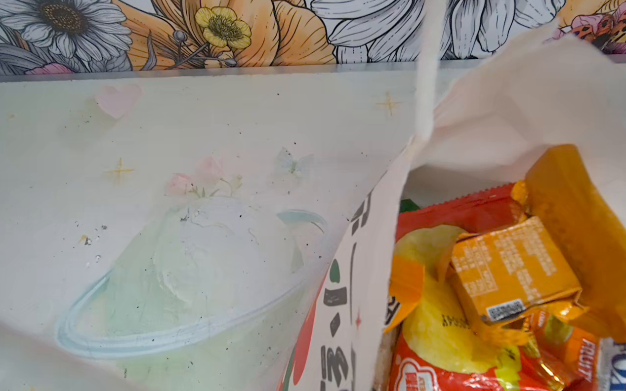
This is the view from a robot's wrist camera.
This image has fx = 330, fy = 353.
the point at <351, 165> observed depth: 40.2 cm
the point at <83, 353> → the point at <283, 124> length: 30.0 cm
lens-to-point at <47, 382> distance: 33.0 cm
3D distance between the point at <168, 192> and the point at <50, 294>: 14.1 cm
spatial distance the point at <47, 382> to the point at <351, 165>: 35.5 cm
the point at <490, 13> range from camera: 41.6 cm
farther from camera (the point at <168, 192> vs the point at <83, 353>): the point at <168, 192>
